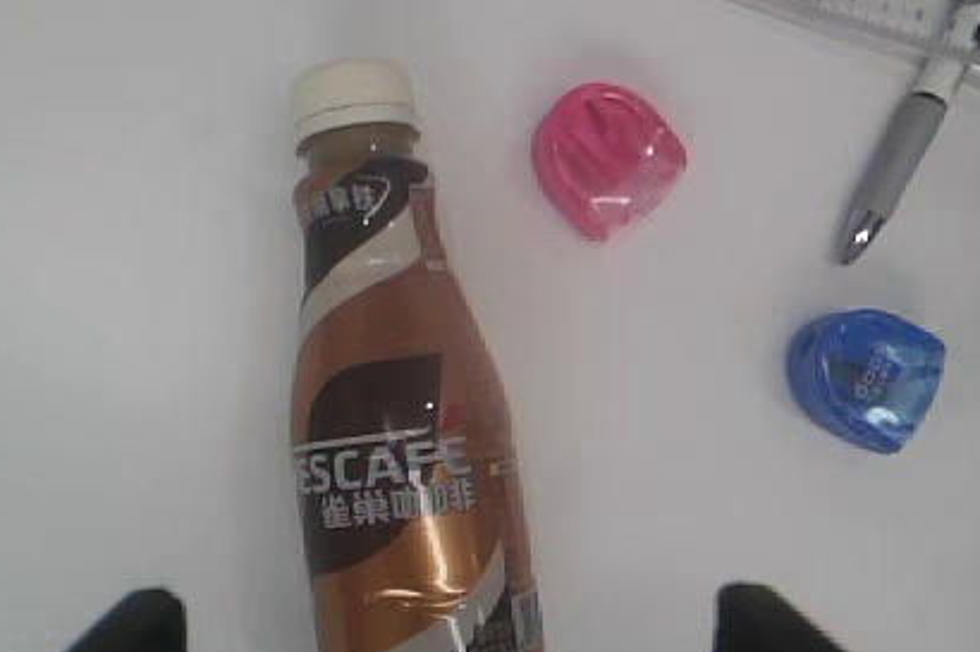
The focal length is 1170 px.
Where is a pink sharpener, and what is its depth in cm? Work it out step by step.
Position in the image: (610, 156)
Endpoints: (555, 107), (654, 207)
Span in pixels = √((654 - 555)² + (207 - 107)²) = 141 px
Physical span ≈ 4.0 cm
Distance = focal length · physical span / span in pixels = 1170 · 4.0 / 141 = 33.2 cm
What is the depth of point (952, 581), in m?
0.354
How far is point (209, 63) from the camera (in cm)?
33.4
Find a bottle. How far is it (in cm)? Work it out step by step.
Position in the image: (409, 495)
Endpoints: (291, 404), (495, 375)
Span in pixels = √((495 - 291)² + (404 - 375)²) = 206 px
Physical span ≈ 5.1 cm
Distance = focal length · physical span / span in pixels = 1170 · 5.1 / 206 = 29.0 cm
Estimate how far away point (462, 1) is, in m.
0.344
